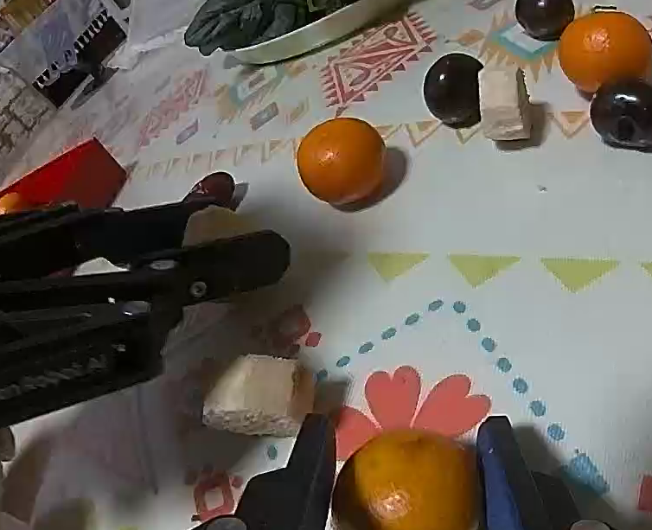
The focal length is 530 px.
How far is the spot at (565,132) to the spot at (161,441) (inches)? approx 7.4 in
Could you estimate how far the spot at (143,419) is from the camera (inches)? It's about 7.7 in away.
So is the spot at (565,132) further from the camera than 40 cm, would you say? no
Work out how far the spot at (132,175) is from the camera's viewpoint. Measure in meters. Depth: 0.351 m.
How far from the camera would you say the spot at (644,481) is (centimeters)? That's 9.9 cm.
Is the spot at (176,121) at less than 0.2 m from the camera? no
